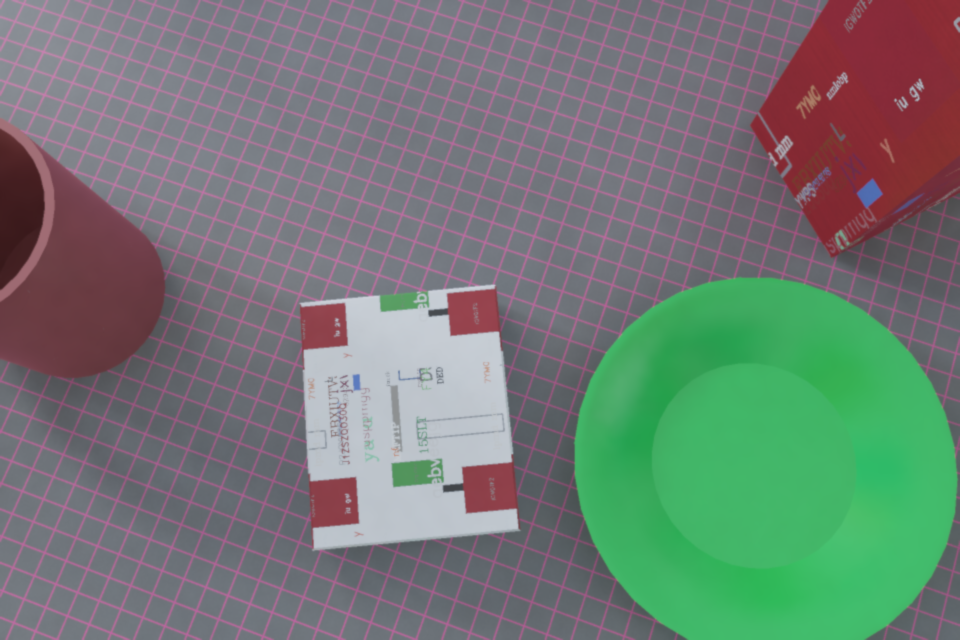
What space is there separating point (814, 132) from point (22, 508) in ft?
1.117

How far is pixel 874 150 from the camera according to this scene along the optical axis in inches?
12.60

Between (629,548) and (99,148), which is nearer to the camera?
(629,548)

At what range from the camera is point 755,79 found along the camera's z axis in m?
0.405

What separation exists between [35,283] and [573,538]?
0.213 m

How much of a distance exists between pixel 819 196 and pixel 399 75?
183 mm

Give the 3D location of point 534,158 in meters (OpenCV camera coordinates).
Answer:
(0.023, -0.069, 0.399)

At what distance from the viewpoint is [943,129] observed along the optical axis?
28.1 centimetres

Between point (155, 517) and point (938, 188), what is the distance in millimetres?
320

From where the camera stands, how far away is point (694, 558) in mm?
356

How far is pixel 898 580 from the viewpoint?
0.343 m

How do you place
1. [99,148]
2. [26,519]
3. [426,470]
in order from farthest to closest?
[99,148] → [26,519] → [426,470]

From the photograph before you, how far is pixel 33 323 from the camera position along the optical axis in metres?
0.309

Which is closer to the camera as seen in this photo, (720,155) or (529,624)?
(529,624)

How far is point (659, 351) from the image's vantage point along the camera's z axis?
1.202ft

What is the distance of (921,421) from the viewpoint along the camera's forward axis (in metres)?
0.356

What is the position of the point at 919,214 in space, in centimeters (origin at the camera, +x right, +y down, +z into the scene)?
(18.4, -4.4, 39.0)

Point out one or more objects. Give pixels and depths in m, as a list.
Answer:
- box (407,418): 0.346 m
